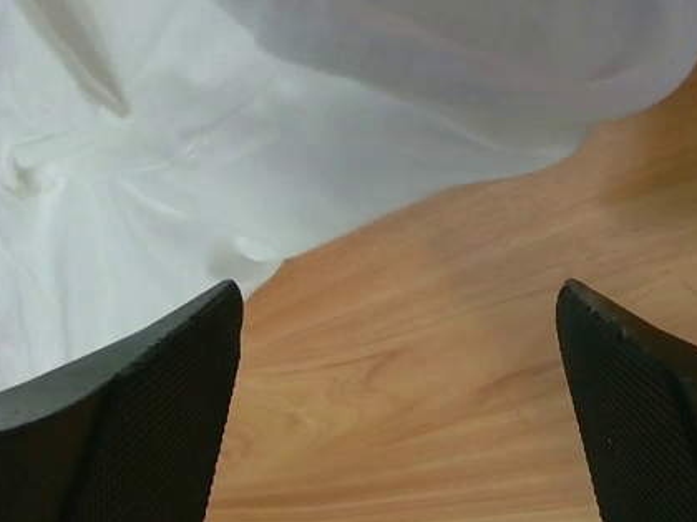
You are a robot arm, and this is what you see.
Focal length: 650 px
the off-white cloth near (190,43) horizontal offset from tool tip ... 0.06 m left.
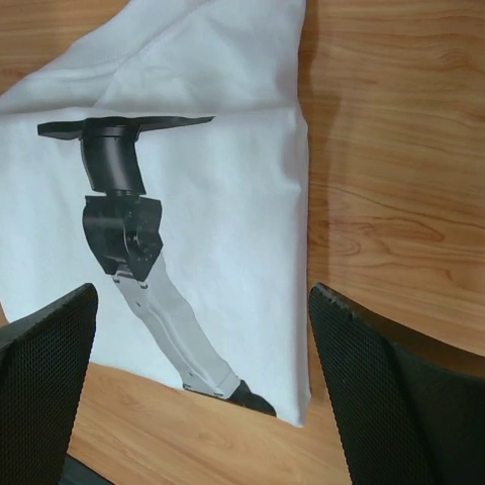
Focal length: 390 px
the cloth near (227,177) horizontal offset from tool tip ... 0.01 m right.
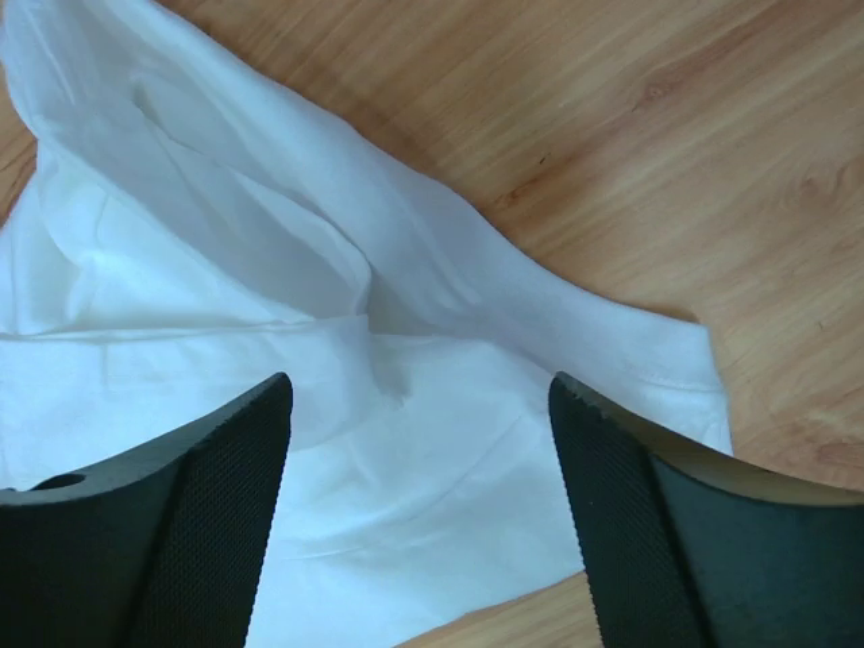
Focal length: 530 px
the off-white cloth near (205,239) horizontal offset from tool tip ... 0.08 m left.
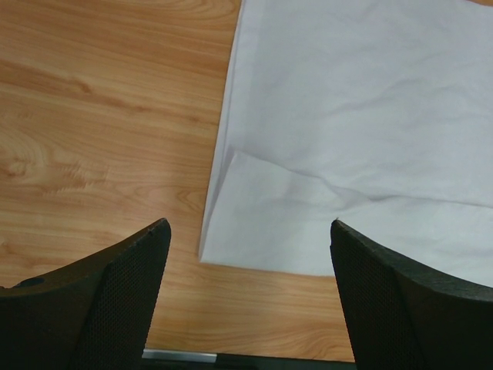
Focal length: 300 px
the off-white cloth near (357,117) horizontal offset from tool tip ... 0.12 m right.
